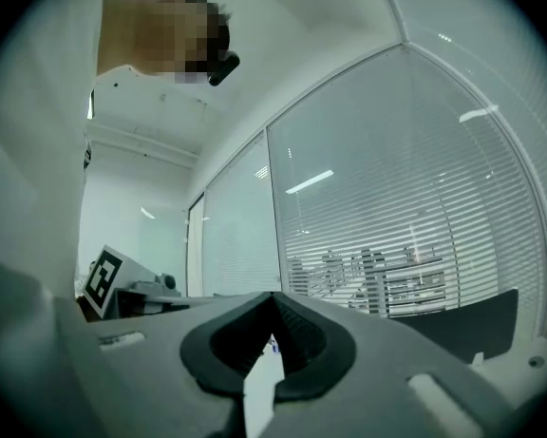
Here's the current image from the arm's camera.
Estimate the camera's range to the surface at (248, 147). (Unit: feet) Just the number.
Answer:
4
What's the range from the camera to the surface at (217, 131)? (Unit: feet) Just the number.
Answer:
7
Depth check: which is nearer the camera, the surface at (378, 214) or the surface at (310, 129)?
Answer:
surface at (378, 214)
I'd like to know which is nearer the camera: the surface at (375, 156) or the surface at (160, 153).
Answer:
surface at (375, 156)
